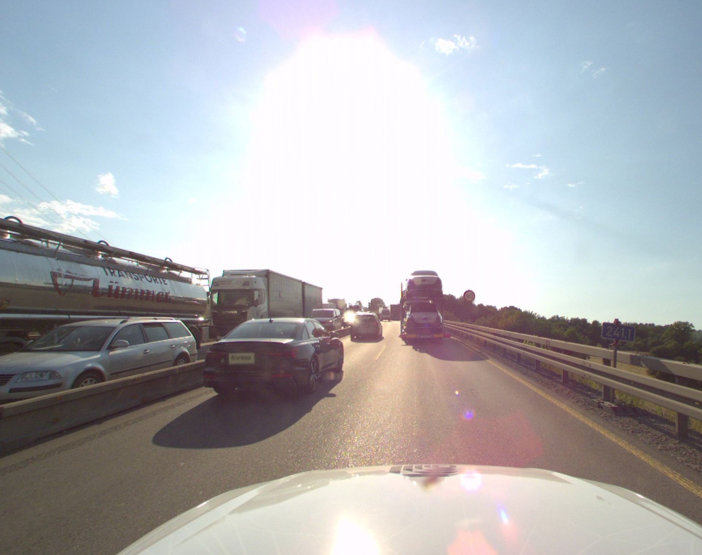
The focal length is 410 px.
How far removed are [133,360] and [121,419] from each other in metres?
2.22

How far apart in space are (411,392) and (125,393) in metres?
4.78

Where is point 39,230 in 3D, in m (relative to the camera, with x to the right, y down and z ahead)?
(-6.96, -1.01, 10.89)

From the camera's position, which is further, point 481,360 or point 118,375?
point 481,360

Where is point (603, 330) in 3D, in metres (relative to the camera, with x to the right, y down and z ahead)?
(4.02, 0.80, 5.88)

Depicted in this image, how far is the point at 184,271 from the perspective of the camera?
17570 mm

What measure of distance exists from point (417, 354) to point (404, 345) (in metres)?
5.14

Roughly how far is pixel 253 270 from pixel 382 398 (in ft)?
60.6

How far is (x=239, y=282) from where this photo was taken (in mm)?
22448

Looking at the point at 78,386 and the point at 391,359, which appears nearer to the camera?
the point at 78,386

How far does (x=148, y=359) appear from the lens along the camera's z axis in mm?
8925

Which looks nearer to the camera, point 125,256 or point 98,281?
point 98,281

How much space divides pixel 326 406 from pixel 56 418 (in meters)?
3.49

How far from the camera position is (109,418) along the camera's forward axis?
6.56 m

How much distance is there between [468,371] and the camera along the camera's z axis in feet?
33.7

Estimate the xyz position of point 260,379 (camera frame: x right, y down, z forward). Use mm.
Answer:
(-1314, 1559, 6525)

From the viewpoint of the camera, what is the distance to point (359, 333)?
23810 millimetres

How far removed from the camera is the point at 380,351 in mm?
16223

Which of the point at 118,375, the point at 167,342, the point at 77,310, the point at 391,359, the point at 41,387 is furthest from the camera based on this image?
the point at 391,359

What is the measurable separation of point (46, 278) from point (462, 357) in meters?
11.5

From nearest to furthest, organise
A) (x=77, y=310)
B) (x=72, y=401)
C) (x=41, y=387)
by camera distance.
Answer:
(x=72, y=401), (x=41, y=387), (x=77, y=310)

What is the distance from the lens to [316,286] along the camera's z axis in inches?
1474

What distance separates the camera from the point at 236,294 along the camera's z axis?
2441 cm
